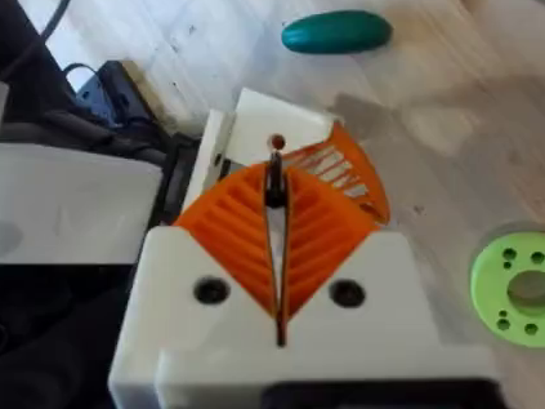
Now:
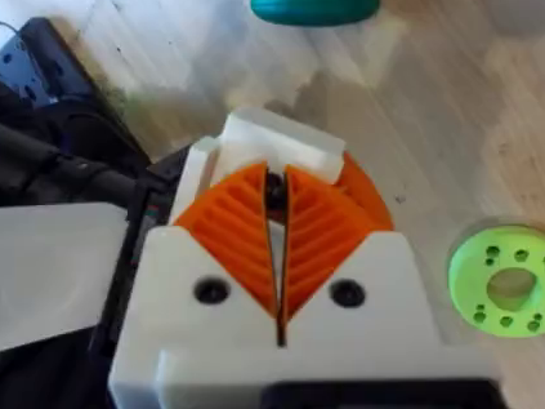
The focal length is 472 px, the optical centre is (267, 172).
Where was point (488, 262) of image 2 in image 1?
[506, 265]
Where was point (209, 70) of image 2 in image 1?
hidden
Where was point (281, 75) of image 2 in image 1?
[308, 99]
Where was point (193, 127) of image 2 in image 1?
hidden
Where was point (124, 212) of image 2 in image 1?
[158, 169]
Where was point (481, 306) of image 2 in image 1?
[503, 312]
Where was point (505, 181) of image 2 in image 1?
[518, 188]
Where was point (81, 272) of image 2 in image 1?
[124, 212]
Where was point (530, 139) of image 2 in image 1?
[537, 147]
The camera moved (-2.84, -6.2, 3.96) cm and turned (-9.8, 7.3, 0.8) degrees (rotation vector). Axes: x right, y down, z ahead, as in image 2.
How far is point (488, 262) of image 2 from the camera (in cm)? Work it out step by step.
Match in image 1: (506, 265)
Lens distortion: small
With the camera's turn undone = (506, 265) rotated by (9.8, -7.3, -0.8) degrees = (432, 178)
Parallax in y = 178 − 262 = -84 px
Pixels from centre = 178 − 172 = 6 px
Depth = (focal length × move down − pixels from centre × move ahead) / parallax = (472 × (-6.2) − 6 × 3.96) / (-84) = (-2926.4 − 23.76) / (-84) = -2950.16 / (-84) = 35.1 cm
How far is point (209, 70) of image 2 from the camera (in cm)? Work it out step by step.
Match in image 1: hidden, so can't triangulate
Depth ≈ 38.5 cm
